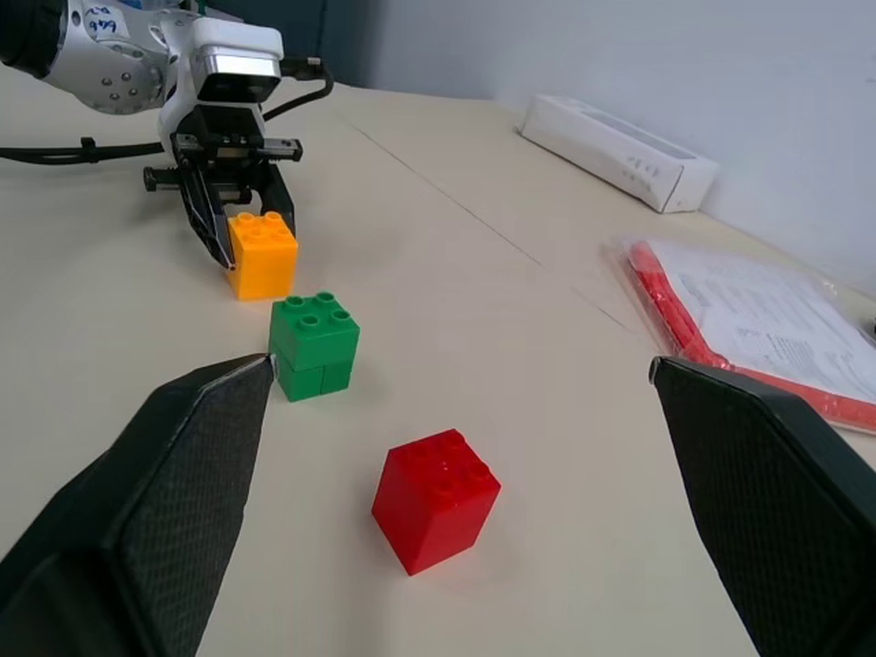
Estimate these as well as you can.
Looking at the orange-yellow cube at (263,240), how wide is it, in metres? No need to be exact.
0.03m
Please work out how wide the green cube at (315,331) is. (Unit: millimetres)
42mm
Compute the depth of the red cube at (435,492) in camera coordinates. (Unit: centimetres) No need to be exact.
18cm
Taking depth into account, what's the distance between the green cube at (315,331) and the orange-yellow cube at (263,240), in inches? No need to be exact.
3in
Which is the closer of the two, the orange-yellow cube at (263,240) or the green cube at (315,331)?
The green cube
